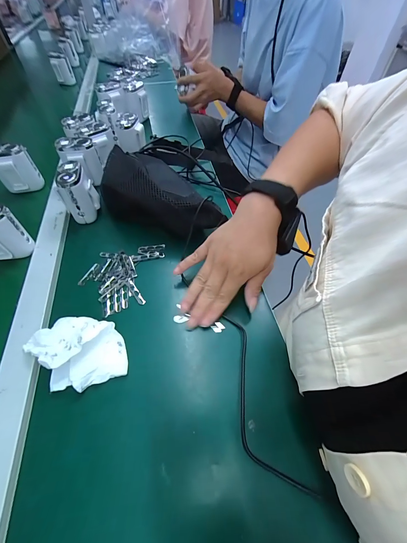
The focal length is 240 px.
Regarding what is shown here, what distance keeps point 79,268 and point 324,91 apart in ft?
1.464

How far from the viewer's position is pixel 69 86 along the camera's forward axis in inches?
34.26

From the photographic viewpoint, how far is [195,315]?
306mm

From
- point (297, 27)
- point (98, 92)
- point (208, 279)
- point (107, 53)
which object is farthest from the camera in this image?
point (107, 53)

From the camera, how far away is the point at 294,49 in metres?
0.533

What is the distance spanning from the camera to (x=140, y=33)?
976 mm

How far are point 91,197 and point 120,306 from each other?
21.2 centimetres

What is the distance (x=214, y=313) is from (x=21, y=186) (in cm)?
46.4

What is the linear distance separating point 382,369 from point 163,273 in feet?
0.942

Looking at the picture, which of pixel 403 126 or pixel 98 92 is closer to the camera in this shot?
pixel 403 126

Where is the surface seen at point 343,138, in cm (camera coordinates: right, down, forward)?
(17.7, -16.7, 29.9)

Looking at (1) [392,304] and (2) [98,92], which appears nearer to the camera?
(1) [392,304]

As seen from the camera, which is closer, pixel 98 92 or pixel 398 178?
pixel 398 178

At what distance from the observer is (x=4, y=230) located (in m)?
0.341

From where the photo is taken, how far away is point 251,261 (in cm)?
28.9

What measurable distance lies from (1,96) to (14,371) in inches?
59.83

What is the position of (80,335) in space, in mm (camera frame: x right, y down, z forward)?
(-144, 74, 278)

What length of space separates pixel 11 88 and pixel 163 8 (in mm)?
850

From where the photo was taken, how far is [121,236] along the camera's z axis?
1.451 feet

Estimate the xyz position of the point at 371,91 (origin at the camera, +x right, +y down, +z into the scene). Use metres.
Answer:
(0.191, -0.204, 0.269)

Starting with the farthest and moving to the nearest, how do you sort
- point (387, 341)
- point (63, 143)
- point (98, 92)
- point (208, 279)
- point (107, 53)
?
point (107, 53) > point (98, 92) > point (63, 143) > point (208, 279) > point (387, 341)

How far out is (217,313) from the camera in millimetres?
304

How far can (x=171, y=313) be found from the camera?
0.320m
